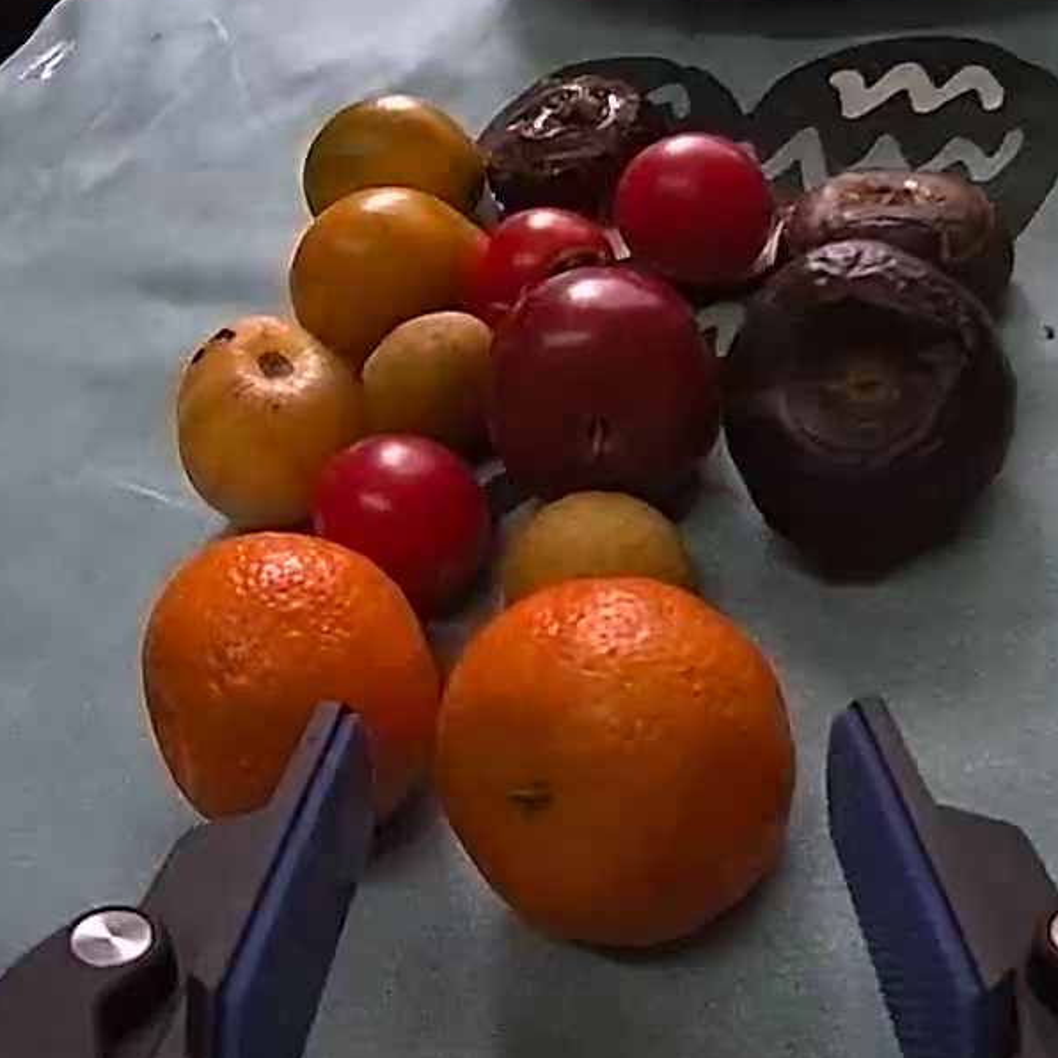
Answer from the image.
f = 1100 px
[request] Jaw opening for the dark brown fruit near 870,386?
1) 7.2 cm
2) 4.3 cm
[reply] 2)
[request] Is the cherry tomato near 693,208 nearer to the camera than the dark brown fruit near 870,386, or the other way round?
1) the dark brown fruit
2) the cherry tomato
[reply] 1)
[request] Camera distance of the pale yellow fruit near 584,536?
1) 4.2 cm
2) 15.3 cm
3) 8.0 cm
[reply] 2)
